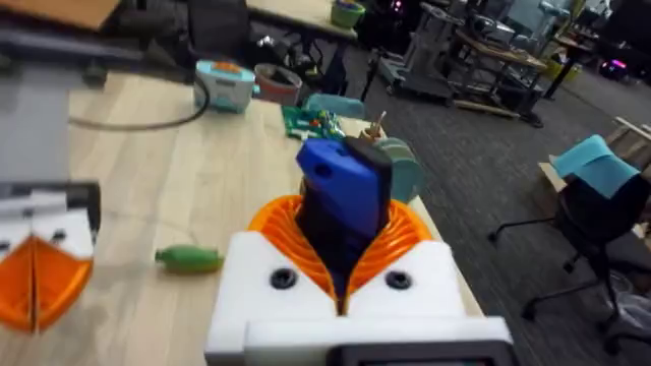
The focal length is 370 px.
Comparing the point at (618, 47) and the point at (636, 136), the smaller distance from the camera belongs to the point at (636, 136).
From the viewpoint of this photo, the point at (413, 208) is 0.82 metres away.
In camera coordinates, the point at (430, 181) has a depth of 2.76 metres.
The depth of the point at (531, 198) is 3.02 metres.
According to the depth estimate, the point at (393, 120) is 3.42 metres from the camera.
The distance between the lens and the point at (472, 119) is 4.10 metres.
